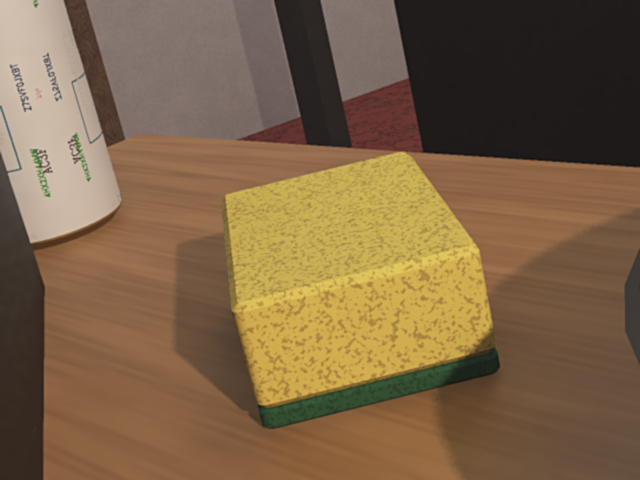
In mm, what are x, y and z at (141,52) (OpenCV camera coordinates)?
(-618, -649, 3937)

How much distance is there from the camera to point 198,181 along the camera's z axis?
0.547 metres

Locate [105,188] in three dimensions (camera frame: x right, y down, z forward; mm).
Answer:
(-96, -23, 509)

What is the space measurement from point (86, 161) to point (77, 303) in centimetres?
9.3

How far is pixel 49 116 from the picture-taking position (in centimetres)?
48.3

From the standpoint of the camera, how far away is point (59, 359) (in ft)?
1.250

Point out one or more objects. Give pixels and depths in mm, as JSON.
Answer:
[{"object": "sponge", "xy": [353, 290], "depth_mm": 293}]

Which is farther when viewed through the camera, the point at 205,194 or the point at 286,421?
the point at 205,194

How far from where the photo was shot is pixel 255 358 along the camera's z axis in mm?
297

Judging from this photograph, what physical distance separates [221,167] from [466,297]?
282 millimetres

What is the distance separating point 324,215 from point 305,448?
79 mm

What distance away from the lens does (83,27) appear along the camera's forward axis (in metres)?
3.167

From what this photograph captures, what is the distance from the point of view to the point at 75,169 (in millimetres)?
494

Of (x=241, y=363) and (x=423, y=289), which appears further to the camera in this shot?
(x=241, y=363)

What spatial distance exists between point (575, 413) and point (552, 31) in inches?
19.58

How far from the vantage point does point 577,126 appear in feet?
2.465

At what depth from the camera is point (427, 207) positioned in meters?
0.329

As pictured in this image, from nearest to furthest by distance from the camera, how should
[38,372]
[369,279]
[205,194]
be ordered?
[369,279] < [38,372] < [205,194]
